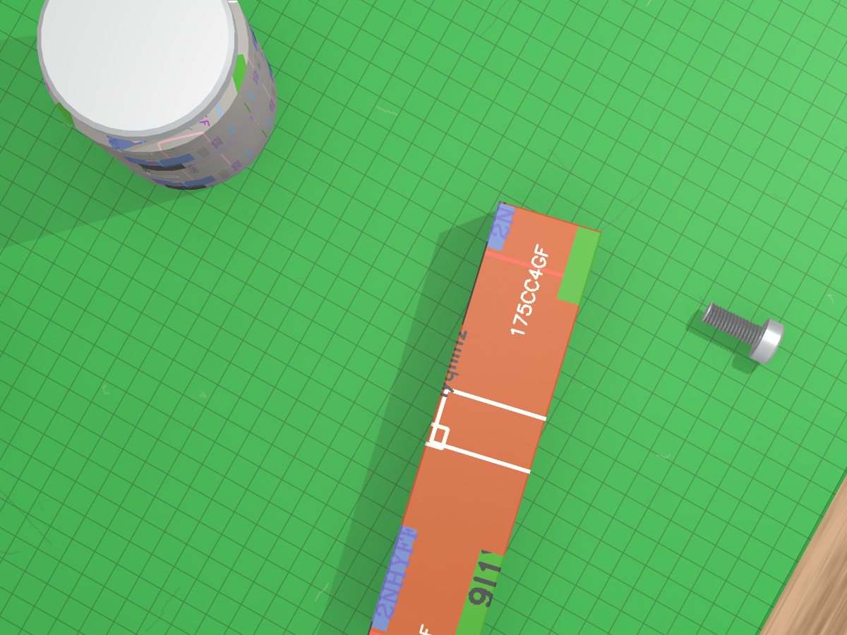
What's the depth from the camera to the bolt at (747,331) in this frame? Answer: 78.5 cm.
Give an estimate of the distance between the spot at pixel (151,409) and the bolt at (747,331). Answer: 26.2 cm.
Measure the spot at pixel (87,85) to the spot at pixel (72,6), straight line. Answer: 3.0 cm.
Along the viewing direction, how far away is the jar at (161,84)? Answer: 66.0 cm.
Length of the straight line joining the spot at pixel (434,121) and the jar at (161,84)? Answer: 17.5 cm.
